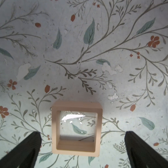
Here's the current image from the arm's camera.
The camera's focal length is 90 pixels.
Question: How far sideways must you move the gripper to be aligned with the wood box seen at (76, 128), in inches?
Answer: 0.6 in left

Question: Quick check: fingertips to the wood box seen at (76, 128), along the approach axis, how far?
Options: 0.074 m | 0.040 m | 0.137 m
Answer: 0.040 m

